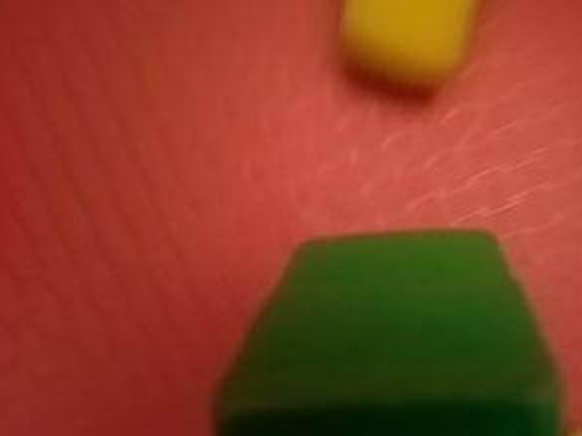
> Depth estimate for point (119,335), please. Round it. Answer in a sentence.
The depth is 17 cm.
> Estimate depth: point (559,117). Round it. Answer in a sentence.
Its depth is about 16 cm.
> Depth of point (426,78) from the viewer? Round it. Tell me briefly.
15 cm or so.
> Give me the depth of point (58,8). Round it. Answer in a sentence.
It's 18 cm away.
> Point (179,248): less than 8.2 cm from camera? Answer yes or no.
no
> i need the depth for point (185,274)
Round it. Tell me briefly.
17 cm from the camera.
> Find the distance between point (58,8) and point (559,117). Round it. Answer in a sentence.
It's about 13 cm.
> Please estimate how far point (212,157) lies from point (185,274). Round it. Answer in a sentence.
That's roughly 3 cm.
